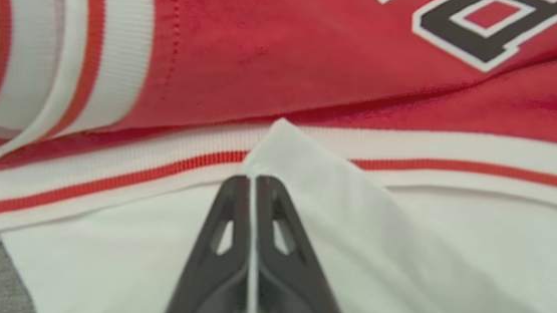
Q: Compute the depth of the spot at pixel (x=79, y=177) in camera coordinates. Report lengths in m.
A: That's 0.123 m.
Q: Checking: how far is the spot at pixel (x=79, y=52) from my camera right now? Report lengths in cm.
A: The depth is 10.2 cm.
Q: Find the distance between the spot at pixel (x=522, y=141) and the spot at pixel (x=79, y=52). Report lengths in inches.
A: approx 4.3 in
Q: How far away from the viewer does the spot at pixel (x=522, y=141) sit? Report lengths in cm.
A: Roughly 13.1 cm from the viewpoint.
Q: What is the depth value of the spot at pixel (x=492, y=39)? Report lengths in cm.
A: I'd say 13.6 cm.
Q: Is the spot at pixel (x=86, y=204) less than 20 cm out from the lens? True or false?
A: True.
